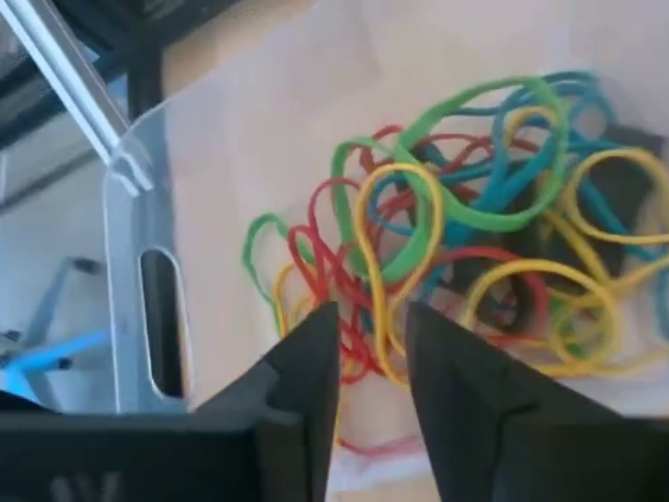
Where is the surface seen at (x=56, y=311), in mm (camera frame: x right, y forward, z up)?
(-918, 1464, -200)

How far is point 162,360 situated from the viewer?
0.760 ft

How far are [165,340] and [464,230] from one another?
16.7cm

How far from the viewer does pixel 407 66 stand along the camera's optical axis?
0.218 m

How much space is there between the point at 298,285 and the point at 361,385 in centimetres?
5.4

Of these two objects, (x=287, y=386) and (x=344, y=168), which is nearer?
(x=287, y=386)

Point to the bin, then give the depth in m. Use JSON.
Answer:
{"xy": [149, 279], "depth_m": 0.251}

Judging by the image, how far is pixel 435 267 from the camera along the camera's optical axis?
0.521ft

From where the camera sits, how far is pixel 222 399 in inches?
2.38

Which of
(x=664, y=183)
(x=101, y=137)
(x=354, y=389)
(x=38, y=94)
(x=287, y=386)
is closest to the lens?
(x=287, y=386)

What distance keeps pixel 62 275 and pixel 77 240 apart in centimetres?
12.7

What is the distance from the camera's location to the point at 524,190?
0.142 meters

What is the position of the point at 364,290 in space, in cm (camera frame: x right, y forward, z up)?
(1.1, 17.5, -1.5)

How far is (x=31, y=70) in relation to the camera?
329mm

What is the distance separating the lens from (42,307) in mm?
1490

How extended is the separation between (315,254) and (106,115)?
0.531ft

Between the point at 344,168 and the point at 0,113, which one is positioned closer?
the point at 344,168

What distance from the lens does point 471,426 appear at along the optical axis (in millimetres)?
69
